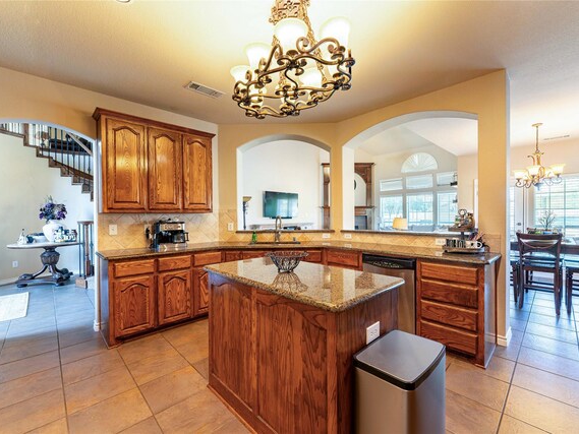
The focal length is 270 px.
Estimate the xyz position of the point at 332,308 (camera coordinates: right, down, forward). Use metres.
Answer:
(0.18, 0.38, 1.11)

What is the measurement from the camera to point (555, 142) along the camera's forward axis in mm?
5039

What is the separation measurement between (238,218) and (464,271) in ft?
10.1

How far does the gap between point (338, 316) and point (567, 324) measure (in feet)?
11.4

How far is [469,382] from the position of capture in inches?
77.4

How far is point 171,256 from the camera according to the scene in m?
3.05

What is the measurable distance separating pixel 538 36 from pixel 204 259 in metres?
3.79

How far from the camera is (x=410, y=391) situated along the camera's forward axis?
3.38 ft

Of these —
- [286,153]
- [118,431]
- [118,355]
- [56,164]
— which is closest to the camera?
[118,431]

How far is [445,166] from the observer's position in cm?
742

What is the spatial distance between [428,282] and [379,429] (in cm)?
164

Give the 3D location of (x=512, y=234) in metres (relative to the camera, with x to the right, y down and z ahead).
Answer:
(5.01, 0.39, 5.74)

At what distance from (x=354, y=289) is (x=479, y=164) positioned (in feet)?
7.55

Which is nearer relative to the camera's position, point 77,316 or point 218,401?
point 218,401

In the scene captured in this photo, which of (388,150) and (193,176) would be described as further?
(388,150)

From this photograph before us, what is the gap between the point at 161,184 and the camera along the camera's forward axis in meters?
3.28

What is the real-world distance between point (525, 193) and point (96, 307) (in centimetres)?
775

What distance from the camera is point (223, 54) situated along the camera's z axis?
2348mm

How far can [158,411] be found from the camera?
1.83m

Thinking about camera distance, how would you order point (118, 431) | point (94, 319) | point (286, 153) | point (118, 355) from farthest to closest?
point (286, 153)
point (94, 319)
point (118, 355)
point (118, 431)

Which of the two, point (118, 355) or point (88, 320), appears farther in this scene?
point (88, 320)

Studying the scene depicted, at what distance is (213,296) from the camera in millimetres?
1948

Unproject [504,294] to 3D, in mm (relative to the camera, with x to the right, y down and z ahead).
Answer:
(2093, 751, 2489)
